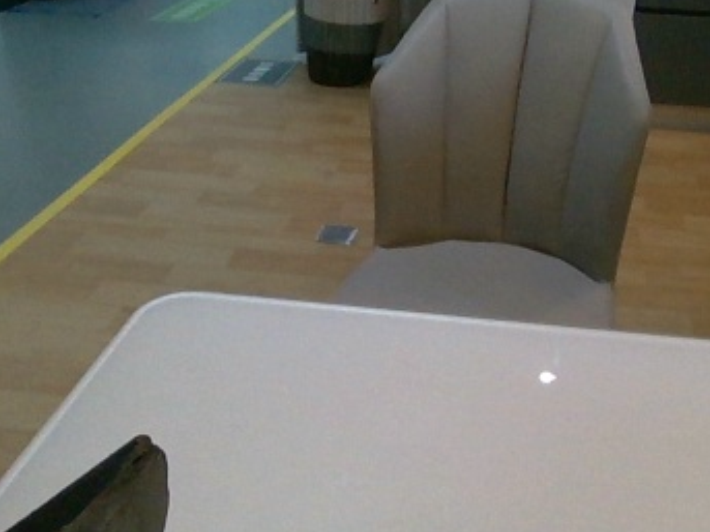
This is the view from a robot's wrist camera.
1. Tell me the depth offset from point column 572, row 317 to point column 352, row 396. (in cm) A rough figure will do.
Estimated -50 cm.
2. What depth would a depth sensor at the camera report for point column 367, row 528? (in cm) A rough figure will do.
Roughly 56 cm from the viewpoint.
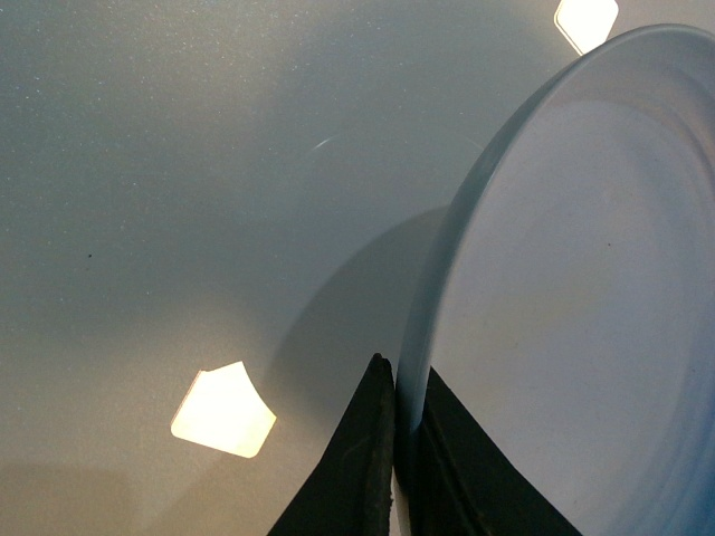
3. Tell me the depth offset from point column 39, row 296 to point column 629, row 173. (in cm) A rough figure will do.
Estimated 3 cm.
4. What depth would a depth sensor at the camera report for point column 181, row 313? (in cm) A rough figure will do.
Roughly 14 cm from the viewpoint.
